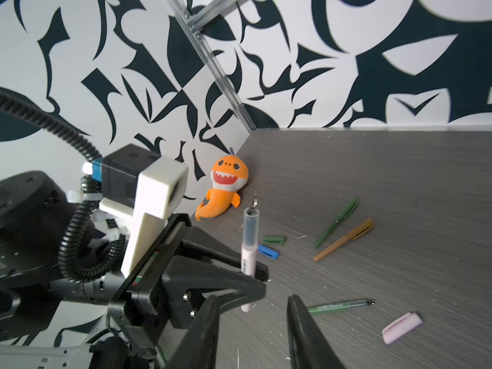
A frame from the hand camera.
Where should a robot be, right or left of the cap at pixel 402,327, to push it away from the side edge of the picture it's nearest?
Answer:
right
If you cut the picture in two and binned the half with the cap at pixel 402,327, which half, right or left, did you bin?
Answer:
right
